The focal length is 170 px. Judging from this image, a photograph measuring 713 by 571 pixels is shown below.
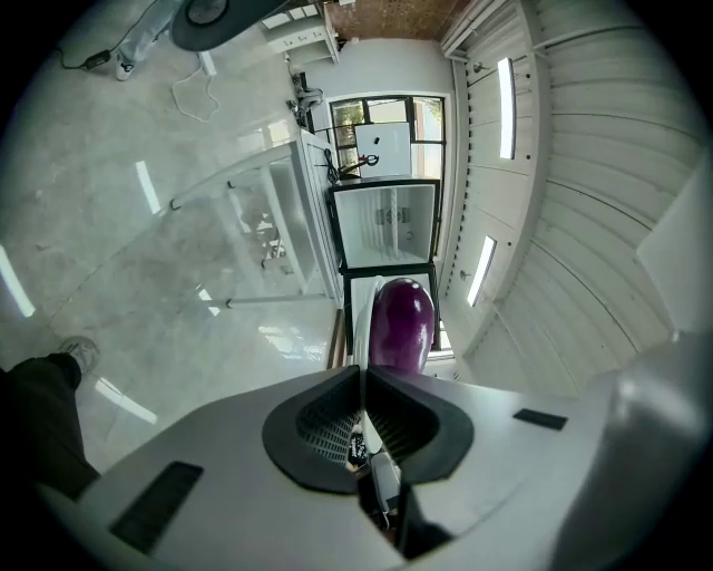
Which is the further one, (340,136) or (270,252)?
(340,136)

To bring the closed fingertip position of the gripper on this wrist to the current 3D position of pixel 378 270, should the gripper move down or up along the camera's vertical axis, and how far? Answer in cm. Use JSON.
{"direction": "up", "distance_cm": 11.4}

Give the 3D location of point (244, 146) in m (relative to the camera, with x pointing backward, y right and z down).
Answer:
(-1.029, -0.967, -1.154)

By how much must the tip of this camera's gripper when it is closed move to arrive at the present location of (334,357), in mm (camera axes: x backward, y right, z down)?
(-2582, -412, 1211)

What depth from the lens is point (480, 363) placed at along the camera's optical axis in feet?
8.734

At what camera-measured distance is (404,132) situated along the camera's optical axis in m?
2.099

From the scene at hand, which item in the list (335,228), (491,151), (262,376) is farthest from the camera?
(491,151)

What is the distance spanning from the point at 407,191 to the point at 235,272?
1.222m

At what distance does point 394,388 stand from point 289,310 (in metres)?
1.834

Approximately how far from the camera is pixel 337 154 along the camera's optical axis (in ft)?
9.041

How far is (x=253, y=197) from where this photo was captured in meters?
1.204

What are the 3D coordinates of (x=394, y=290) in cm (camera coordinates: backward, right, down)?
(-11.1, 2.4, 0.5)

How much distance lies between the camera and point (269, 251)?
1440mm

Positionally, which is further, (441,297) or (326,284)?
(441,297)

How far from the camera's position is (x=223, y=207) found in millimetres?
906

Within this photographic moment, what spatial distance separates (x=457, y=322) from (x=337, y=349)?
2990 mm

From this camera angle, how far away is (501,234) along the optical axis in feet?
6.609

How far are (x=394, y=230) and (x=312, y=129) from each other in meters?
2.891

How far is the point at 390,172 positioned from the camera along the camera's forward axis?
2517 millimetres

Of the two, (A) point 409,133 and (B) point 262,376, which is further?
(A) point 409,133

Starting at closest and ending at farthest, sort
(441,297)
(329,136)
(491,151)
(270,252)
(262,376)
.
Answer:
(262,376)
(270,252)
(491,151)
(329,136)
(441,297)

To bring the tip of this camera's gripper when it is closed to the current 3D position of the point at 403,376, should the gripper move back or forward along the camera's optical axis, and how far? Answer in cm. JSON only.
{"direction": "back", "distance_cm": 2.5}

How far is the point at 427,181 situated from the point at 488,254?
200.1 centimetres

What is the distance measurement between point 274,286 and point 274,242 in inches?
16.78

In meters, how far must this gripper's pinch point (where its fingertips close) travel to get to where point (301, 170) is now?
0.609

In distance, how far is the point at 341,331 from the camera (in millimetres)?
3210

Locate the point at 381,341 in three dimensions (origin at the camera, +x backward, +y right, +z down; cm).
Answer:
(-11.0, 1.6, 4.0)
